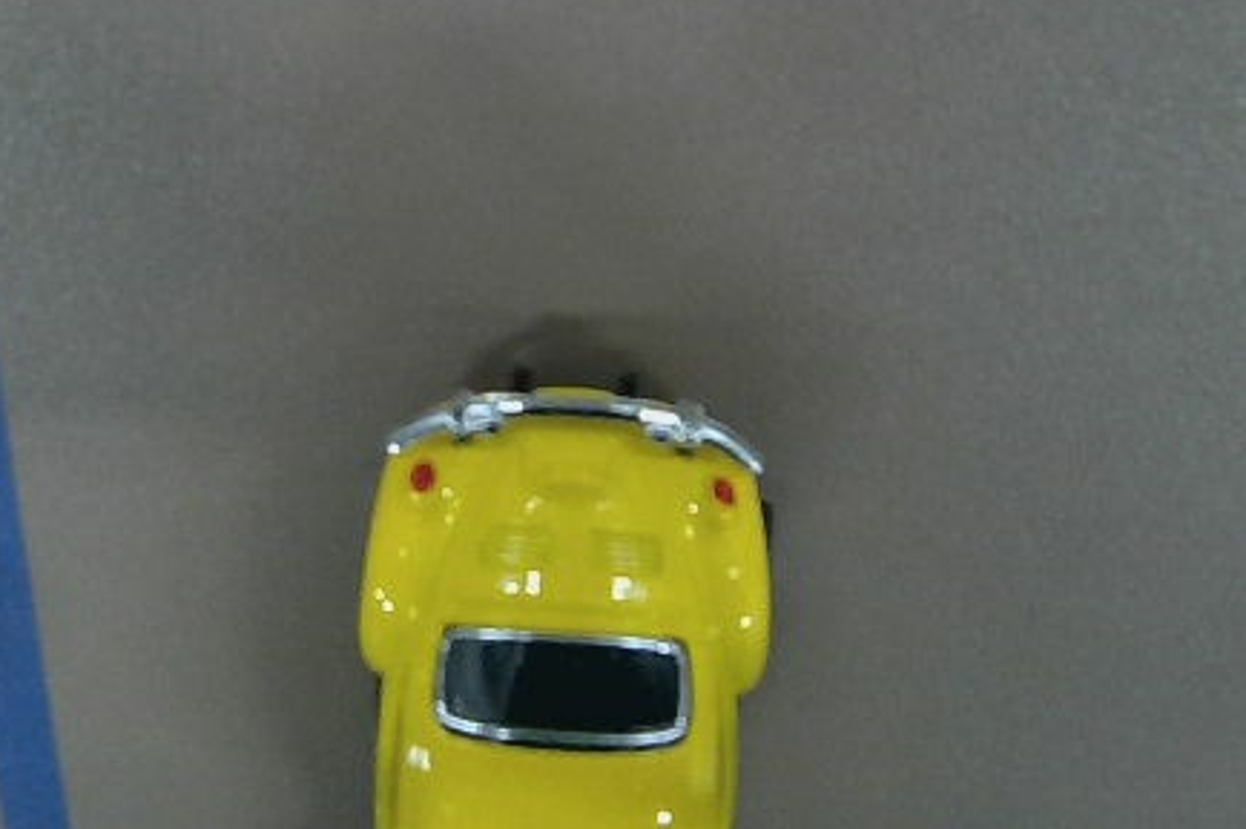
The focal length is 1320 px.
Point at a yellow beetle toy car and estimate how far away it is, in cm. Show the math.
Pixel: (564, 612)
Edges: (383, 689), (747, 689)
Size in pixels = 747 - 383 = 364 px
Physical size ~ 3.9 cm
Distance from the camera = focal length * physical size / size in pixels = 1320 * 3.9 / 364 = 14.1 cm
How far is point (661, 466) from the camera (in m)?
0.142
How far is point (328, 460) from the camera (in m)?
0.164
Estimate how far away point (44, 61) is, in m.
0.144
